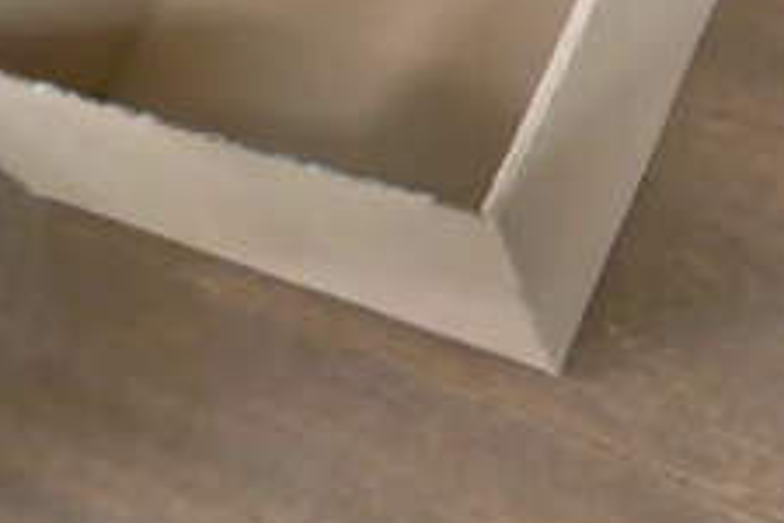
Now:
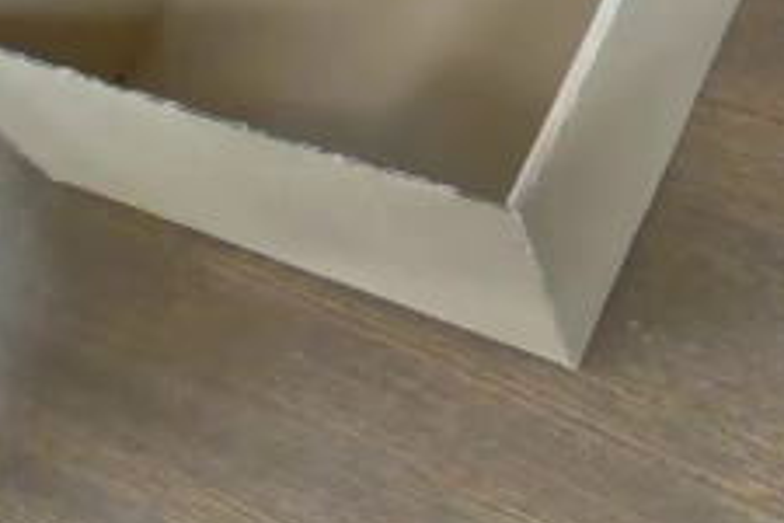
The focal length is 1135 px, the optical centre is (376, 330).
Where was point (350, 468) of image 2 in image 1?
[335, 478]
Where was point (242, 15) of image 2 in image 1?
[220, 28]
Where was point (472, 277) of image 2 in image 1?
[451, 285]
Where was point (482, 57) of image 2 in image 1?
[460, 66]
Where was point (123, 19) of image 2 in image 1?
[101, 33]
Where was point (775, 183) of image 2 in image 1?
[752, 186]
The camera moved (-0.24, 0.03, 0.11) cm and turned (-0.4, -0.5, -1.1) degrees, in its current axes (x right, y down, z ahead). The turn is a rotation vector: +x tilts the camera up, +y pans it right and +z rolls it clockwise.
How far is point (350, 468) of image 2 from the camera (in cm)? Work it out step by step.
In image 1: (335, 478)
Lens distortion: small
Without the rotation = (335, 478) rotated by (0.4, 0.5, 1.1) degrees = (342, 469)
Parallax in x = 342 - 350 = -8 px, too small to triangulate
Estimated depth: about 32.5 cm
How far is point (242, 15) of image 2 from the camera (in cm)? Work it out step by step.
In image 1: (220, 28)
Lens distortion: small
Without the rotation = (220, 28) rotated by (0.4, 0.5, 1.1) degrees = (236, 17)
Parallax in x = 236 - 242 = -6 px, too small to triangulate
Estimated depth: about 38.8 cm
